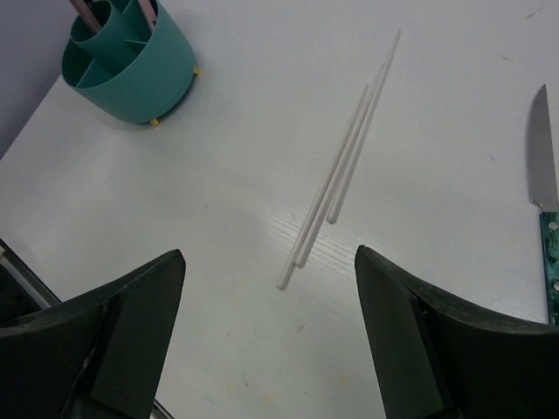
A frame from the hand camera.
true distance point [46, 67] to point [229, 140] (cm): 44.0
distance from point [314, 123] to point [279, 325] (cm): 21.2
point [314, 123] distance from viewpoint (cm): 37.6
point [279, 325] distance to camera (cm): 31.7
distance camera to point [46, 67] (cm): 60.6
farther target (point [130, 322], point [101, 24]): point [101, 24]
